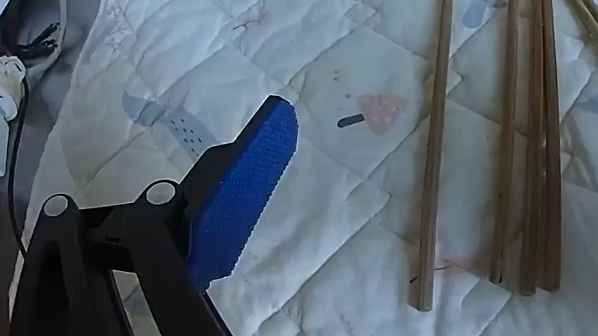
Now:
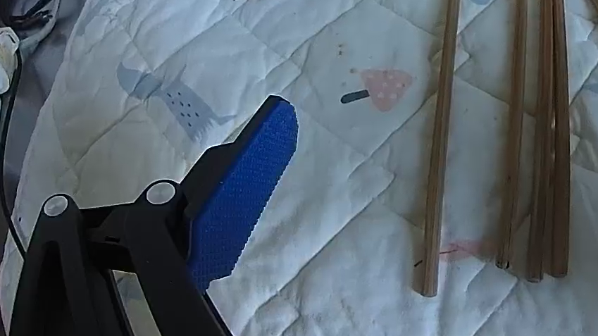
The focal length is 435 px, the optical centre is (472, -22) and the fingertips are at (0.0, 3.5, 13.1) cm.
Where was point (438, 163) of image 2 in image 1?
[431, 182]
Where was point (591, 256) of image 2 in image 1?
[584, 269]
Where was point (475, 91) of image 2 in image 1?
[467, 112]
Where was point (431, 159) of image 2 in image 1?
[425, 179]
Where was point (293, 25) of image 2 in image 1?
[290, 52]
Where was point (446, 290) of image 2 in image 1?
[442, 304]
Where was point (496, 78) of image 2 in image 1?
[488, 99]
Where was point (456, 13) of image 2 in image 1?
[448, 37]
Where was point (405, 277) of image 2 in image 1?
[401, 293]
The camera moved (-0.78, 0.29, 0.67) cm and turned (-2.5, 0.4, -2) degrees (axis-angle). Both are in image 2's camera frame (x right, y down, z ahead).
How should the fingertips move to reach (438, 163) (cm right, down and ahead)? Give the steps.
In image 1: (431, 182)
Lens distortion: too large to triangulate
Estimated depth: about 18.8 cm
Right of the camera: about -1.6 cm
Down from the camera: about 8.5 cm
Offset = (right, down, depth) - fingertips = (-1.6, 8.5, 18.8) - (0.0, 3.5, 13.1) = (-1.6, 5.0, 5.7) cm
Between the fingers? no
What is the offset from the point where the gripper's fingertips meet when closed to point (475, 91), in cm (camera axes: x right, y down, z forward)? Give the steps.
In image 1: (467, 112)
Lens distortion: small
Corrected for the turn = (467, 112) rotated by (2.5, -0.4, 2) degrees = (460, 91)
Disparity in x = 460 - 475 = -15 px
Pixels from centre = 460 - 472 = -12 px
Depth = (focal length * move right - pixels from centre * move ahead) / disparity = (435 * (-0.78) - (-12) * 0.67) / (-15) = (-339.3 - (-8.04)) / (-15) = -331.26 / (-15) = 22.1 cm
Right of the camera: about 0.2 cm
Down from the camera: about 5.9 cm
Offset = (right, down, depth) - fingertips = (0.2, 5.9, 22.1) - (0.0, 3.5, 13.1) = (0.2, 2.4, 9.0) cm
Between the fingers? no
